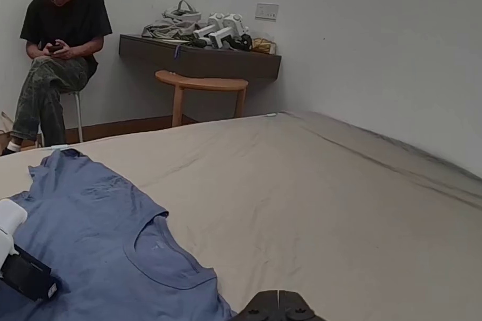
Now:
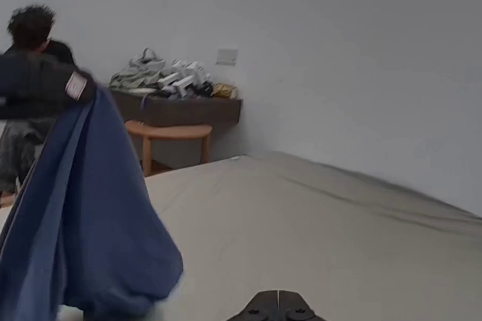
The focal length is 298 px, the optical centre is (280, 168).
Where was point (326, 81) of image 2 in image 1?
[372, 42]
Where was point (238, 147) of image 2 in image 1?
[276, 103]
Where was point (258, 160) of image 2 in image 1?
[296, 118]
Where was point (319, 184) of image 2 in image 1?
[359, 148]
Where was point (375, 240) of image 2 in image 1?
[419, 212]
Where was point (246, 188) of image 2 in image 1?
[282, 145]
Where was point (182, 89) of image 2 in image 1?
[219, 40]
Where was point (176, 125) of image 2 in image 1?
[210, 77]
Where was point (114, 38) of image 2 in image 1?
out of view
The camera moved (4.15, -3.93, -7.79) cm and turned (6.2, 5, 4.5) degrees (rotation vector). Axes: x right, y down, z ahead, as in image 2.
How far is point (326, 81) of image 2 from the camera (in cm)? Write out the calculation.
In image 1: (372, 42)
Lens distortion: too large to triangulate
Depth by eye ≈ 145.1 cm
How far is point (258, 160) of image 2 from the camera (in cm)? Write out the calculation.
In image 1: (296, 118)
Lens distortion: small
With the camera's turn undone = (296, 118) rotated by (-6.2, -5, -4.5) degrees = (267, 151)
Parallax in x = 267 - 258 = 9 px, too small to triangulate
Depth by eye ≈ 147.1 cm
